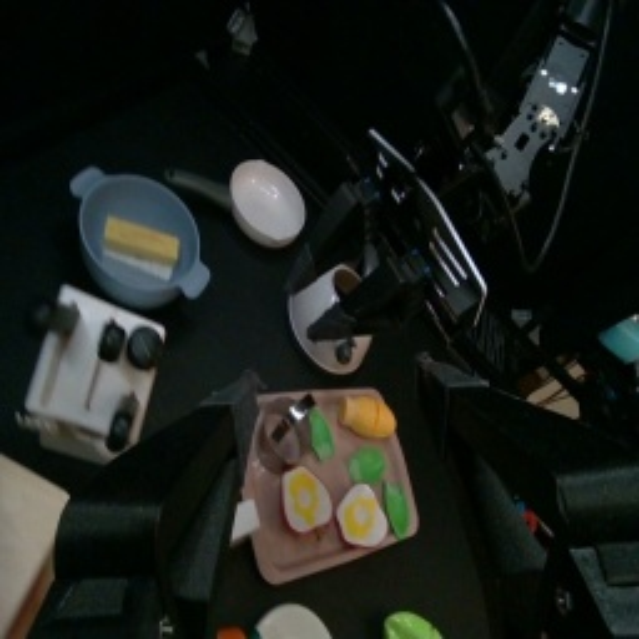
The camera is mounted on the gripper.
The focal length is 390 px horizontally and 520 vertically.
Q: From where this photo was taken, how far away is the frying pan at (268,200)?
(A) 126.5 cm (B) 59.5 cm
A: (B)
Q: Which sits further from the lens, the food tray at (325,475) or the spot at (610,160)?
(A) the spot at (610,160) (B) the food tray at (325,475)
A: (A)
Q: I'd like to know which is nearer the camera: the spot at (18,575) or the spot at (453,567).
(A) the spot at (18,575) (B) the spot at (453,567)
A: (A)
